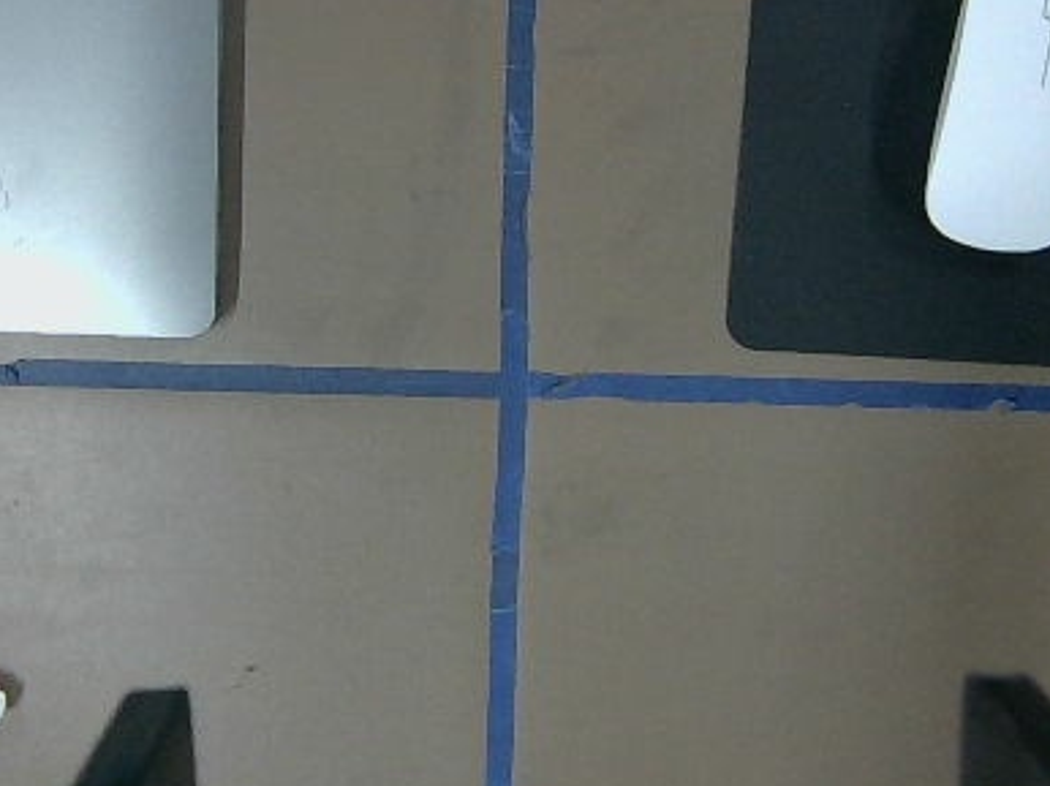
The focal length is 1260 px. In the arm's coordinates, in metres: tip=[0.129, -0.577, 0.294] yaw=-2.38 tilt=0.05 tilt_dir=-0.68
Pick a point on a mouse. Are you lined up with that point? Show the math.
Mouse: at (1048, 9)
Going straight down, the gripper lands at: (518, 380)
Gap right in the picture ~ 0.178 m
Gap up in the picture ~ 0.127 m
Picture right, in the arm's axes = (cos(yaw), sin(yaw)) = (cos(-2.38), sin(-2.38)) = (-0.724, -0.690)
Picture up, in the arm's axes = (-sin(yaw), cos(yaw)) = (0.690, -0.724)
Move = gap right * picture right + gap up * picture up = 0.178 * (-0.724, -0.690) + 0.127 * (0.690, -0.724) = (-0.041, -0.215) m
Goal = tip + move = (0.129, -0.577) + (-0.041, -0.215) = (0.088, -0.792) m
Distance to move = sqrt((-0.041)**2 + (-0.215)**2) = 0.219 m
Lined up (within 0.02 m)? 0.219 >= 0.02, so no
